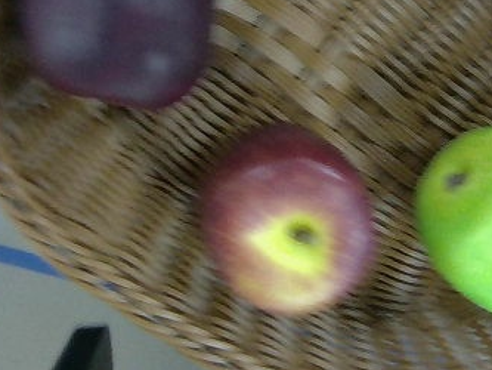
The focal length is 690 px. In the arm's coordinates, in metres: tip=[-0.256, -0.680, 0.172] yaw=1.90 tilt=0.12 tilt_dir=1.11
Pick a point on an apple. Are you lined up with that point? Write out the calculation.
Apple: pixel (287, 230)
Spot straight below the gripper: (270, 172)
Error right in the picture ≈ 0.006 m
Error up in the picture ≈ -0.022 m
Picture right, in the arm's axes = (cos(yaw), sin(yaw)) = (cos(1.90), sin(1.90)) = (-0.323, 0.946)
Picture up, in the arm's axes = (-sin(yaw), cos(yaw)) = (-0.946, -0.323)
Move = error right × picture right + error up × picture up = 0.006 × (-0.323, 0.946) + (-0.022) × (-0.946, -0.323) = (0.019, 0.013) m
New position = tip + move = (-0.256, -0.680) + (0.019, 0.013) = (-0.237, -0.667) m
Length of the move = √(0.019² + 0.013²) = 0.023 m
Lined up (within 0.02 m)? 0.023 ≥ 0.02, so no
